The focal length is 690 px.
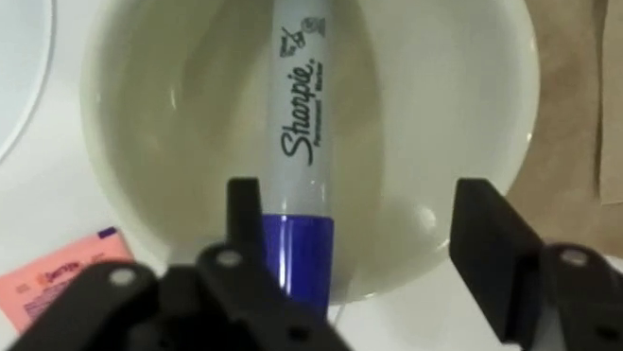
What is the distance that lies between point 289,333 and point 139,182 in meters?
0.130

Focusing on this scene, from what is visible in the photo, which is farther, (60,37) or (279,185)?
(60,37)

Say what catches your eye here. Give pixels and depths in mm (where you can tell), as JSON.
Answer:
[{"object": "pink paper packet", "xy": [53, 274]}, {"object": "slim blue-capped grey marker", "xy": [298, 123], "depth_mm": 221}]

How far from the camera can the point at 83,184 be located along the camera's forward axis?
0.270 m

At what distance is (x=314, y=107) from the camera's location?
0.728 feet

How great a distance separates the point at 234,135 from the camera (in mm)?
256

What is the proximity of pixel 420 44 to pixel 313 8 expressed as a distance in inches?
1.52

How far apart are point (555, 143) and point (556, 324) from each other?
188 mm

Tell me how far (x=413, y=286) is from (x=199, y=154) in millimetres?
115

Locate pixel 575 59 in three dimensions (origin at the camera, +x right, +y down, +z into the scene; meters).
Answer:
(0.096, -0.043, 0.268)

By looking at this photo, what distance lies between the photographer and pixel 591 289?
121 millimetres

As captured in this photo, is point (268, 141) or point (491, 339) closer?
point (268, 141)

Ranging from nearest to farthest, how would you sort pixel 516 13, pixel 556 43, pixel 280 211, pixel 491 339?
pixel 516 13 < pixel 280 211 < pixel 556 43 < pixel 491 339

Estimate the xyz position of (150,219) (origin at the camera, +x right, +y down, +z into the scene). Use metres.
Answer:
(-0.050, 0.014, 0.212)

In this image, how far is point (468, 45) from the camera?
0.711 feet

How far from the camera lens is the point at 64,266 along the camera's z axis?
28.5 centimetres

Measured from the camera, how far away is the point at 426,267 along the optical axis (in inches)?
8.97

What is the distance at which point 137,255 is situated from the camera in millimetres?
289
